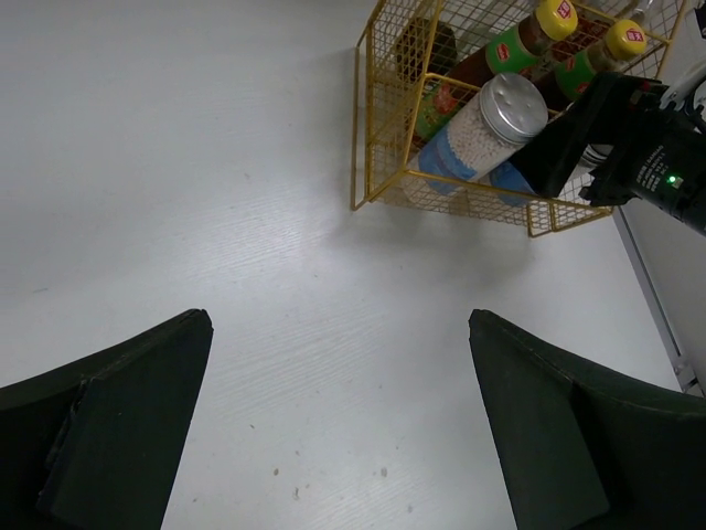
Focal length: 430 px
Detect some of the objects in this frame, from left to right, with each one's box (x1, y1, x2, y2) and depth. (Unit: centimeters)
- gold wire basket: [351, 0, 687, 237], 46.5 cm
- clear jar with lid: [402, 73, 548, 206], 32.3 cm
- bottle with yellow cap: [414, 0, 578, 147], 33.7 cm

